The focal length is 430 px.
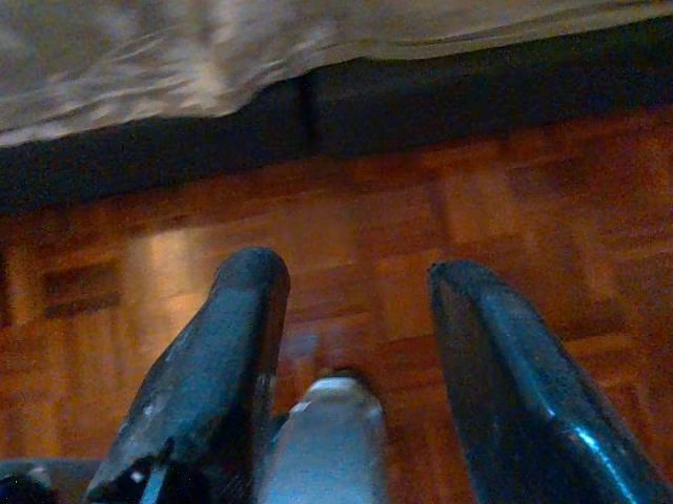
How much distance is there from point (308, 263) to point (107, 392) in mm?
378

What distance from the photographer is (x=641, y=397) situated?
0.654 meters

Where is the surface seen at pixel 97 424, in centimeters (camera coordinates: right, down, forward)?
(-36.9, 27.6, 65.9)

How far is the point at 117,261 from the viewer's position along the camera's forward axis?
2.257 ft

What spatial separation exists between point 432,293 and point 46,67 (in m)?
0.405

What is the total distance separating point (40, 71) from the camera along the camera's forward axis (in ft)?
1.177

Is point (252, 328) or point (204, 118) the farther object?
point (204, 118)

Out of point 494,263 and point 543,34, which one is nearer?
point 543,34

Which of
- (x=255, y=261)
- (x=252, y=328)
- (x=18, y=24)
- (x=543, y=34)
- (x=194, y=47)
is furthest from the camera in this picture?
(x=543, y=34)

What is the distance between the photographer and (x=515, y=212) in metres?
0.693

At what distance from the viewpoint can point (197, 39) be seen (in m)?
0.360

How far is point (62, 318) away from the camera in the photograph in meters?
0.679

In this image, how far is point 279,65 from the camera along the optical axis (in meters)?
0.414

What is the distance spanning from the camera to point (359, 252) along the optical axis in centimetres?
68.1

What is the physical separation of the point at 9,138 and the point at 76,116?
7.5 cm

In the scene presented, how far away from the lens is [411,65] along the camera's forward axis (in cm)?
46.2

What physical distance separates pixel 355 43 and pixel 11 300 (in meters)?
0.677

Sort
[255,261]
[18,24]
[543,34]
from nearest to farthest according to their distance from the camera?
[255,261] < [18,24] < [543,34]

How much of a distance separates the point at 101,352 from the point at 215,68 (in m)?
0.508

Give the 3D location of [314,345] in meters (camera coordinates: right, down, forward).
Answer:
(-0.028, 0.152, 0.661)

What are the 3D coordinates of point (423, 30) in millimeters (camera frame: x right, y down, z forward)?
(89, -215, 408)

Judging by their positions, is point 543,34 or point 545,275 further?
point 545,275

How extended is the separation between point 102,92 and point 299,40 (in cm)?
19.6
